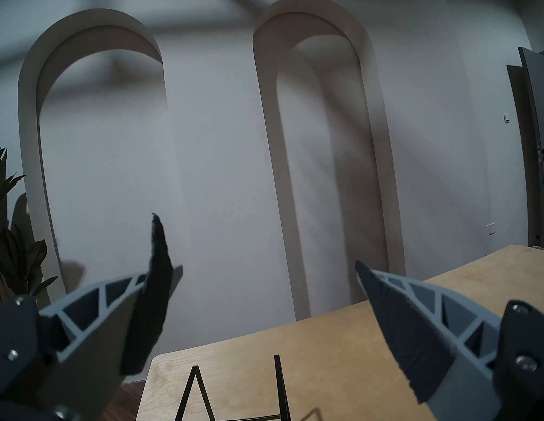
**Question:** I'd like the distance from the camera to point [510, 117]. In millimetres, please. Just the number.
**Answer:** 2197

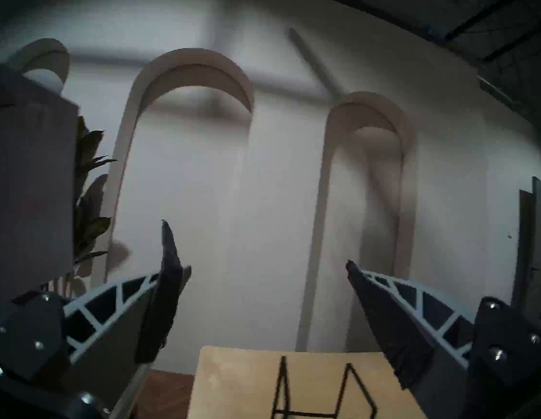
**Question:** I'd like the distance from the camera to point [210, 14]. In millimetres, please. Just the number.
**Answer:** 1470

